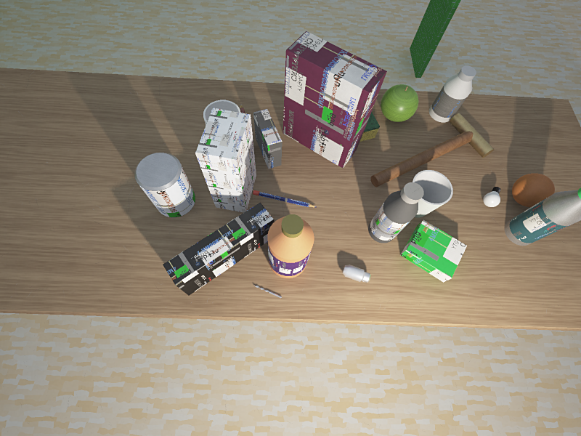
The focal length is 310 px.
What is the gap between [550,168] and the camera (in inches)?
26.93

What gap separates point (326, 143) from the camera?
2.055 feet

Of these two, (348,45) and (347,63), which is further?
(348,45)

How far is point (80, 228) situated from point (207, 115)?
1.025 ft

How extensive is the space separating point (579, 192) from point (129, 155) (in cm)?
79.3

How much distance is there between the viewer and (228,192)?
1.778 ft

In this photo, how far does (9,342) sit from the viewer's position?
1036 mm

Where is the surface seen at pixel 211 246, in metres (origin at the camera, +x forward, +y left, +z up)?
(0.489, 0.122, -0.045)

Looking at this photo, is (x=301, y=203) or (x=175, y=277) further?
(x=301, y=203)

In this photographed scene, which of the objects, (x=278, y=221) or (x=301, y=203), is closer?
(x=278, y=221)

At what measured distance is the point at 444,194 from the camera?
22.66 inches

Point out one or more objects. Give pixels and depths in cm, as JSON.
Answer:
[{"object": "plug", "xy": [356, 273], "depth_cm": 54.3}, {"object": "bulb", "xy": [492, 198], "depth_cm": 61.4}, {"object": "ball", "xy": [532, 189], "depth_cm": 59.2}, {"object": "bottle", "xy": [289, 245], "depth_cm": 44.3}]

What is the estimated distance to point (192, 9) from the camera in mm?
1781

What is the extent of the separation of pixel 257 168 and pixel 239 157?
7.36 inches

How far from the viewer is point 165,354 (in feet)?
3.422

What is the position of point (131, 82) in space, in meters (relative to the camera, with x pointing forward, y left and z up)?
(0.731, 0.369, 0.315)

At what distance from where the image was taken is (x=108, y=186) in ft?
2.020

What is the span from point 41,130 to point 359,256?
70.4 centimetres
